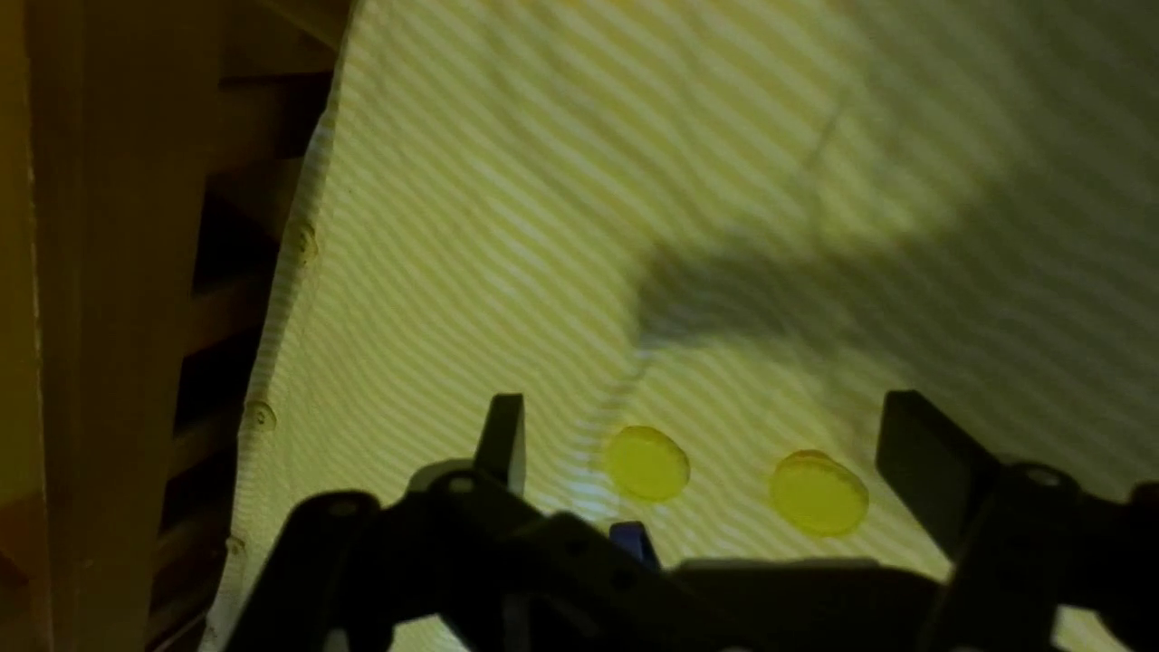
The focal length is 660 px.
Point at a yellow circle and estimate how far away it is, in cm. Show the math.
Pixel: (818, 496)
Opposite edges: (776, 469), (859, 522)
Span in pixels = sqrt((859 - 776)^2 + (522 - 469)^2) = 98 px
Actual span: about 3.2 cm
Distance from the camera = focal length * actual span / span in pixels = 660 * 3.2 / 98 = 21.6 cm
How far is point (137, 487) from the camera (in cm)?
32.6
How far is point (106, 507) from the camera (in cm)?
30.5
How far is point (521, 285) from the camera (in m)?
0.244
